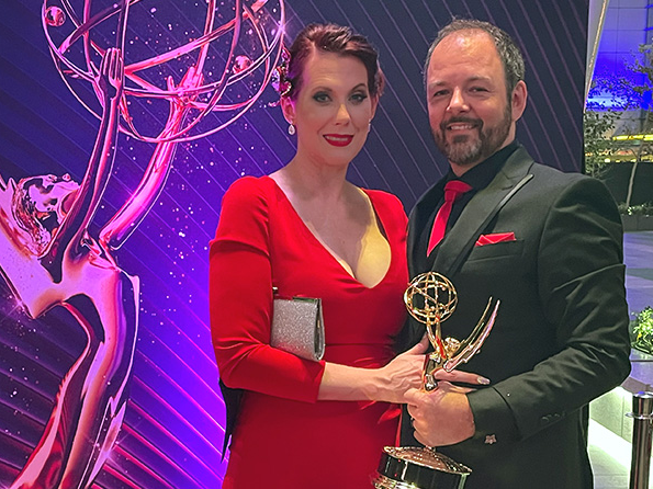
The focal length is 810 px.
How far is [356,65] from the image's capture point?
6.87 ft

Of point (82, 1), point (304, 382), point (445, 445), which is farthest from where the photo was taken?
point (82, 1)

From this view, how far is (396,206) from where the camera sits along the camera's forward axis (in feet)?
7.52

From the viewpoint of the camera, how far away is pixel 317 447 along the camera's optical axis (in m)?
2.06

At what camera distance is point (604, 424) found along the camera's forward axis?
18.1 feet

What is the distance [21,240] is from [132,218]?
0.42 meters

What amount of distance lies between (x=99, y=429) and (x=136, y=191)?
36.3 inches

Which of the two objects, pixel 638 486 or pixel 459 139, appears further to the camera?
pixel 638 486

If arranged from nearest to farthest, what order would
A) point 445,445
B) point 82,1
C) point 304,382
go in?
point 445,445 → point 304,382 → point 82,1

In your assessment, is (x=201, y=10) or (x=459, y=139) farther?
(x=201, y=10)

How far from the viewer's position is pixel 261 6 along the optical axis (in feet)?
9.59

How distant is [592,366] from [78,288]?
2059 mm

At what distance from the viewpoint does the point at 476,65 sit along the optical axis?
166cm

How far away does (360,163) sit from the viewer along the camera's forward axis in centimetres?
300

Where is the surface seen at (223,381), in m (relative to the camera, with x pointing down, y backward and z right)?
(0.34, -1.98, -0.25)

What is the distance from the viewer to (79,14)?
2872mm

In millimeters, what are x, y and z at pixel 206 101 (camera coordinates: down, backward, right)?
(-529, -2967, -442)

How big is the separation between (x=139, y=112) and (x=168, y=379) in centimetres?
101

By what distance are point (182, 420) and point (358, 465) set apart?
1.17m

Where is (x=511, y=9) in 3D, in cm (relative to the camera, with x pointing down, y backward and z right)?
(-85, -295, 67)

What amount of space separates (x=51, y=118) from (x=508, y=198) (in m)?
1.92

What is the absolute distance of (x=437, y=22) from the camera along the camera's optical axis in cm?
295
